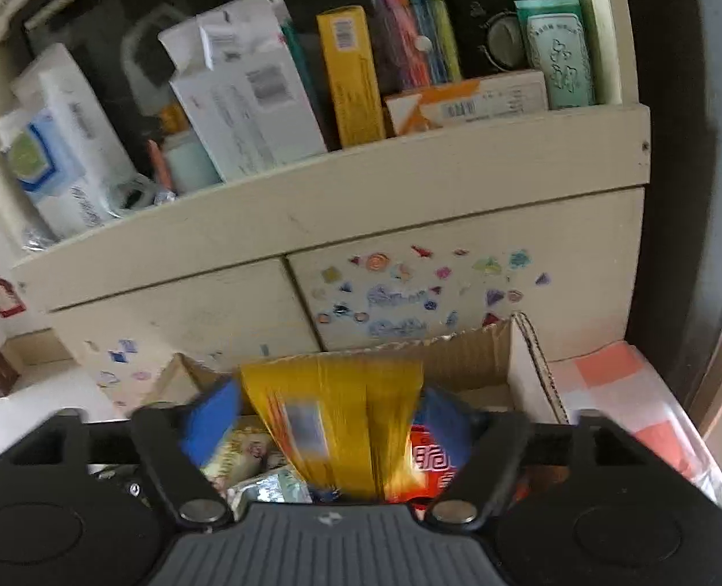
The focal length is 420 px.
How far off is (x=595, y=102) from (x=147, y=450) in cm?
33.2

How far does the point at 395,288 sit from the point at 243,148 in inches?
5.57

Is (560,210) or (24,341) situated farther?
(24,341)

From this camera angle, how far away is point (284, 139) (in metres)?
0.251

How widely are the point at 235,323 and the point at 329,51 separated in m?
0.213

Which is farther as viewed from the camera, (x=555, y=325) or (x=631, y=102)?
(x=555, y=325)

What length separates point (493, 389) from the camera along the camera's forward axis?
32.7 cm

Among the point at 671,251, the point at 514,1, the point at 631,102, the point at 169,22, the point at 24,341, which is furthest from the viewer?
the point at 24,341

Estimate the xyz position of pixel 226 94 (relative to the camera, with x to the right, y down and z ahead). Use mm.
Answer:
(-78, -117, 223)

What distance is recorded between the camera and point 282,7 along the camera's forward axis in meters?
0.217

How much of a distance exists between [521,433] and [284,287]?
0.793ft

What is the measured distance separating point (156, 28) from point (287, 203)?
0.206 metres

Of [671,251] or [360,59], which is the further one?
[671,251]

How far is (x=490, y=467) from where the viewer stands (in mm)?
70

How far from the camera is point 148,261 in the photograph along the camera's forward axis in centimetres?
29.4

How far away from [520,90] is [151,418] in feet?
0.926

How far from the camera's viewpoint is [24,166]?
0.270 metres

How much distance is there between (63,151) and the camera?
264mm

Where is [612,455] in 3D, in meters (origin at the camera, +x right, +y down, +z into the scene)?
(0.053, 0.034, 0.073)

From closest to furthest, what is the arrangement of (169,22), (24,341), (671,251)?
(169,22), (671,251), (24,341)

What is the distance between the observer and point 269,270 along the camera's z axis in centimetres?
29.8

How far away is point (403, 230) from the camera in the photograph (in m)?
0.279

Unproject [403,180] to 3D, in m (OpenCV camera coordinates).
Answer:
(0.027, -0.069, 0.258)
